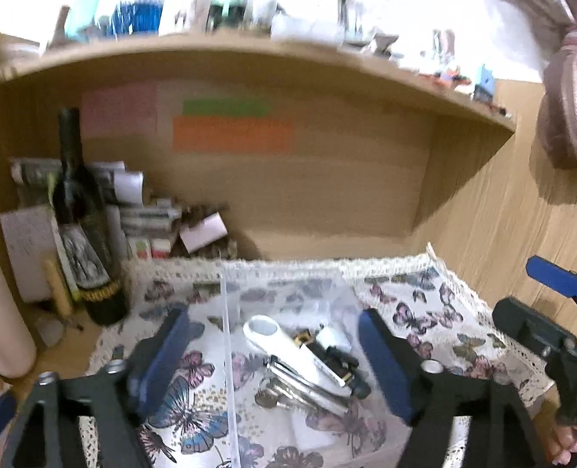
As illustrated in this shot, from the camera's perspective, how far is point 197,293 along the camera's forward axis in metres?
0.376

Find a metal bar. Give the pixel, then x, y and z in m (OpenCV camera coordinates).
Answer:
[296,390], at (0.010, 0.166, 0.249)

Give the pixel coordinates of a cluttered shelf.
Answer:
(231, 53)

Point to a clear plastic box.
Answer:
(231, 353)

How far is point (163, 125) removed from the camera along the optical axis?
0.379 metres

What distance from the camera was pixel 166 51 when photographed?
18.3 centimetres

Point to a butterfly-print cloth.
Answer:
(426, 310)

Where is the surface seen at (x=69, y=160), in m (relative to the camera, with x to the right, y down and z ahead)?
(-0.244, -0.087, 0.216)

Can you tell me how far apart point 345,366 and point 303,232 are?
31.0 centimetres

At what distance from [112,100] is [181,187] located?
0.204 m

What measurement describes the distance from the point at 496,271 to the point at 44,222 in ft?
2.298

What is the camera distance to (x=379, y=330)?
0.097m

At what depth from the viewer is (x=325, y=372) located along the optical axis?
0.257 metres

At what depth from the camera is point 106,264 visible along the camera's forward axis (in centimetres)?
27.6

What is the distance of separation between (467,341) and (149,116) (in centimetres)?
63.6

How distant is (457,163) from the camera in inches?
17.35

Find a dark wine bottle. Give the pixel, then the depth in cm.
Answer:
(88, 231), 24.3 cm

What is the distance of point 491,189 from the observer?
0.363 meters

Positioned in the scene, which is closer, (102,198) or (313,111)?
(102,198)

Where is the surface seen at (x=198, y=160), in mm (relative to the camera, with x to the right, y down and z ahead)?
(-150, -125, 421)

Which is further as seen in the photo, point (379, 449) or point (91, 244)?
point (91, 244)

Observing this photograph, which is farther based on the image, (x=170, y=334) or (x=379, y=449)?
(x=379, y=449)
